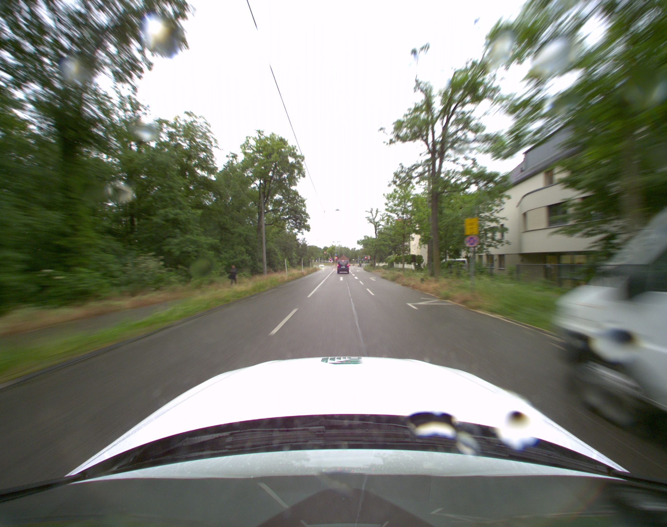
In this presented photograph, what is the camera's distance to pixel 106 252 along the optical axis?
1618cm

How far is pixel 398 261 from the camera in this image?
141ft

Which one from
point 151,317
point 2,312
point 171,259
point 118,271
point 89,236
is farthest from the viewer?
point 171,259

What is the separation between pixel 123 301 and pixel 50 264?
3.58 metres

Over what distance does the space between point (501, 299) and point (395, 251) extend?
5134 cm

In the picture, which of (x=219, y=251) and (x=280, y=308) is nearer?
(x=280, y=308)

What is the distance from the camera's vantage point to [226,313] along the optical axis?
28.1ft

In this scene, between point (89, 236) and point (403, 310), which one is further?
point (89, 236)

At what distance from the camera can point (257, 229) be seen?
131ft

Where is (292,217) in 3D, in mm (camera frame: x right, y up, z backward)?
(-6723, 6579, -37087)

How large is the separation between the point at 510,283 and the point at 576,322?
698 cm

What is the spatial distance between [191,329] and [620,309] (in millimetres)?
7696

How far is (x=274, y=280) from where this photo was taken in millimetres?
19474

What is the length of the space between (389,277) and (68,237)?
65.1 feet

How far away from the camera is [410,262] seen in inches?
1394

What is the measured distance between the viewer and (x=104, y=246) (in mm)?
16474

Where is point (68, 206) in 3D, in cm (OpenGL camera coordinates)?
(-1237, 251, -1147)

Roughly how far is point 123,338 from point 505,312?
9814mm

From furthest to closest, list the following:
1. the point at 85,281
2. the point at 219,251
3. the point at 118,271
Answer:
1. the point at 219,251
2. the point at 118,271
3. the point at 85,281

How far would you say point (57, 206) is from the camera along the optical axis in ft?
37.1

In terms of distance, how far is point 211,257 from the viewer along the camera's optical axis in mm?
23232

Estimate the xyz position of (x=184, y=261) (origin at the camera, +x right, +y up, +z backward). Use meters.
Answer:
(-13.32, 0.09, -21.58)

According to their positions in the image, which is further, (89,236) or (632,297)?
(89,236)
